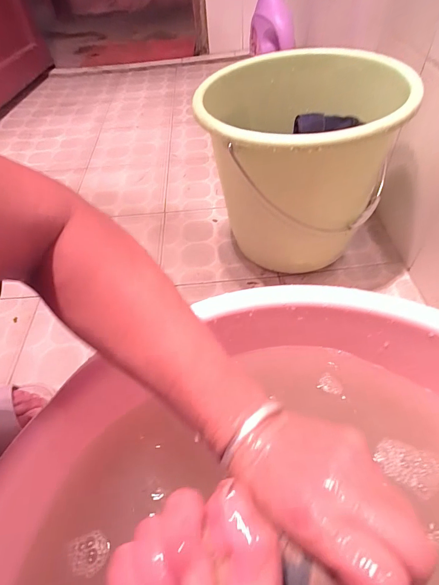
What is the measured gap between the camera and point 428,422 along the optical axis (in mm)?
386

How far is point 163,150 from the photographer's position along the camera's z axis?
103.2cm

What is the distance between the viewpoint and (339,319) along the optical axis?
380 mm

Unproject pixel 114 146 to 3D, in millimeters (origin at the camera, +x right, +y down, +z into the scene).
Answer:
(-337, -470, 1084)

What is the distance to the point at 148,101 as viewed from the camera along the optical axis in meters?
1.281

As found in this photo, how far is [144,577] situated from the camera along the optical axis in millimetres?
168

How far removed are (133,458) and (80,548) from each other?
83 mm

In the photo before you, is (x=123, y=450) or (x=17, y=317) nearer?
(x=123, y=450)

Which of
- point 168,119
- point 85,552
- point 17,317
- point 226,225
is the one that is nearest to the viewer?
point 85,552

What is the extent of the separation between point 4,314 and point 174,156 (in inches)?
25.26

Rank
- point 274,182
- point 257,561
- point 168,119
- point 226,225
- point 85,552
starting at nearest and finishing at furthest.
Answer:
point 257,561 → point 85,552 → point 274,182 → point 226,225 → point 168,119

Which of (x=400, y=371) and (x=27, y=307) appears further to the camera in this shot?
(x=27, y=307)

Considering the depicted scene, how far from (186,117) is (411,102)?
881 millimetres

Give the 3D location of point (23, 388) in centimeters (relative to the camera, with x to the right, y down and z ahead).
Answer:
(-31.5, 15.4, 54.2)

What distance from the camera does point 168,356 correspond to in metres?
0.238

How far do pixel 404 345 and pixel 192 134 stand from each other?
0.941m

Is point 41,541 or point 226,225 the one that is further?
point 226,225

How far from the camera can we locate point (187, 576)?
0.160 meters

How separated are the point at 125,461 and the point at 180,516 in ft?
0.650

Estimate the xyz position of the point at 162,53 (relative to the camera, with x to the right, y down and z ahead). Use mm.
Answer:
(-266, -1109, 1567)

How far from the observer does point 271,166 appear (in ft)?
1.528

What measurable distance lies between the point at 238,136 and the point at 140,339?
0.326 metres

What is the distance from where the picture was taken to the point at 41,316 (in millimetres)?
672
